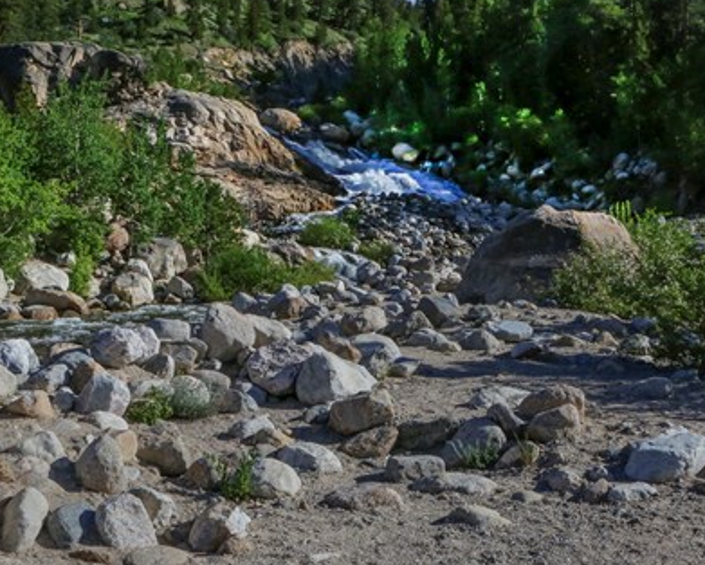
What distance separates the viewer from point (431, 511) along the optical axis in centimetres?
547

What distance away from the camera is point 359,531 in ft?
17.1

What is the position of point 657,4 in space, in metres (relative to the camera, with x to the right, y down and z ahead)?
(19.17, -17.47, 54.07)

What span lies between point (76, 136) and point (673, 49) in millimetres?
39271

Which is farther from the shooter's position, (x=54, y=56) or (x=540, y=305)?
(x=54, y=56)

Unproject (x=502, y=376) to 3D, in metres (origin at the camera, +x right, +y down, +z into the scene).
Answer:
(1.59, 0.99, 9.26)

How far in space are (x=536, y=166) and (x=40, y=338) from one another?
4147cm

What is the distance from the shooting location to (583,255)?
1592cm

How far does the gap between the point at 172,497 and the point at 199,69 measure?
64555 mm

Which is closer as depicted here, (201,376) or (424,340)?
(201,376)

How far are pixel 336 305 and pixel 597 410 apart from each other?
10621mm

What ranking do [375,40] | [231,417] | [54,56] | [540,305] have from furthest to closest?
[375,40] → [54,56] → [540,305] → [231,417]

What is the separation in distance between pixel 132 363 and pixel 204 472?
4.11m

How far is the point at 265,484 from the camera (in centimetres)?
586

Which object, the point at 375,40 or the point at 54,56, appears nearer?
the point at 54,56

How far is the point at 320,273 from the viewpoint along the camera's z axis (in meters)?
26.1

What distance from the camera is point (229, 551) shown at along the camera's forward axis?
4.94 metres

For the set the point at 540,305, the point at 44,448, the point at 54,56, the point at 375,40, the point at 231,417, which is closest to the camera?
the point at 44,448

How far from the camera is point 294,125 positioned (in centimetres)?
5871

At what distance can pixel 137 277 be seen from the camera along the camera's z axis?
76.4 feet

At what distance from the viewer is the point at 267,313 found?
55.1 ft

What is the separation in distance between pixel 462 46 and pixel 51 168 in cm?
4896

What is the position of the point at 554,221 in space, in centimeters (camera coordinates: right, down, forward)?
(392, -119, 1683)
